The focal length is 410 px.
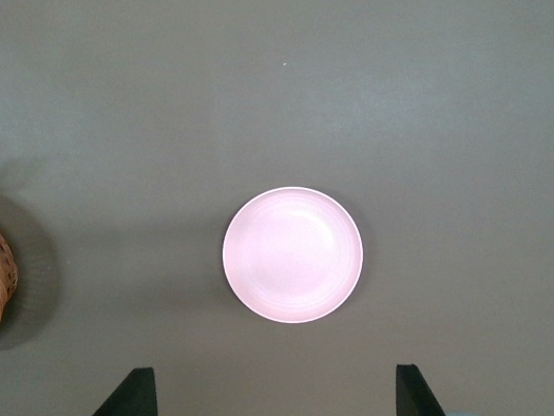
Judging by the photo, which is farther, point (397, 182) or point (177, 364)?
point (177, 364)

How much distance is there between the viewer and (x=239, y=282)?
590 mm

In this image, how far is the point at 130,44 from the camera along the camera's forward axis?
1.906 ft

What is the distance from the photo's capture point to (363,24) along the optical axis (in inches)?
21.85

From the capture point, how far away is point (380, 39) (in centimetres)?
55.5

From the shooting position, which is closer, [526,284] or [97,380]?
[526,284]

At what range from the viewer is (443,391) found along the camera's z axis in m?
0.60

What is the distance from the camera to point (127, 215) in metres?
0.61

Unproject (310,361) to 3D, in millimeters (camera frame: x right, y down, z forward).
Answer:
(52, 236, 614)

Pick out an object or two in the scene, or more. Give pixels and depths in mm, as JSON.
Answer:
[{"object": "pink plate", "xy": [293, 257], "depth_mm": 588}]

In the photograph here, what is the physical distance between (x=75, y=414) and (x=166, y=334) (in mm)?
205

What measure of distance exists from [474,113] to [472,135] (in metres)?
0.03

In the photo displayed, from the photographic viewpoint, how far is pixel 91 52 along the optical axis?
1.923 ft

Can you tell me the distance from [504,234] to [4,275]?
0.70 m

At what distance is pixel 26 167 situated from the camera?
61.1cm

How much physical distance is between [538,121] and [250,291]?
1.554 feet

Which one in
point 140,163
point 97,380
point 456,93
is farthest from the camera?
point 97,380

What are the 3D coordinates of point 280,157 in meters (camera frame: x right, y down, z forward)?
(0.005, -0.070, 0.583)
